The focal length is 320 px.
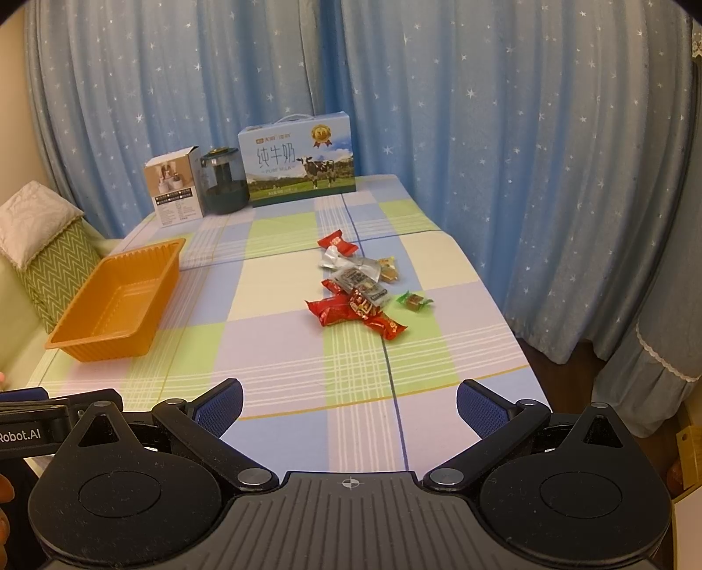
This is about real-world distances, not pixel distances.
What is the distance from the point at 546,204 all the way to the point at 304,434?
1084mm

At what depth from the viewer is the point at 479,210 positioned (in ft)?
3.20

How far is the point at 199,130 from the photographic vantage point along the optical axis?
959 mm

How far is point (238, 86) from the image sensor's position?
33.56 inches

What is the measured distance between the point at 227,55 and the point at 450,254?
930mm

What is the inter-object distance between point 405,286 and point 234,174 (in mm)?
557

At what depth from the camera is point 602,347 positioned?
115.7 cm

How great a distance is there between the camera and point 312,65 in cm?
73.7

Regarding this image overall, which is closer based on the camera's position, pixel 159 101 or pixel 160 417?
pixel 160 417

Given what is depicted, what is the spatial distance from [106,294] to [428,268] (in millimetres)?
620

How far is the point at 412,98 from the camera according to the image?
0.81 metres

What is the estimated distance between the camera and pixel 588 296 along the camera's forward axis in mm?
982

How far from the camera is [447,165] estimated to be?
0.93 m

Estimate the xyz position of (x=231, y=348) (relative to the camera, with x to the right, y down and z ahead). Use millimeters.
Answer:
(-160, 61, 424)

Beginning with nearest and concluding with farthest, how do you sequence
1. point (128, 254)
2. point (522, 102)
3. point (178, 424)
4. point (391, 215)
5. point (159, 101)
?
point (178, 424) → point (128, 254) → point (391, 215) → point (522, 102) → point (159, 101)

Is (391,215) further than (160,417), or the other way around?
(391,215)

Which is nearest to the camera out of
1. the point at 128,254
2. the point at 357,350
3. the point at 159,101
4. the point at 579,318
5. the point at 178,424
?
the point at 178,424

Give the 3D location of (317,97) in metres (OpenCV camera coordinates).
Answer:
(-0.092, -0.590, 0.806)

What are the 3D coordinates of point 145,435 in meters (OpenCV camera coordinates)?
(-0.058, 0.037, 0.074)

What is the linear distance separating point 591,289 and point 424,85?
89.8 centimetres

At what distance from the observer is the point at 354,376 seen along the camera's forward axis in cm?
37.3

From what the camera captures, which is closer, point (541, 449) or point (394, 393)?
point (541, 449)

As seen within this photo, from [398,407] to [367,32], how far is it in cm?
93.1
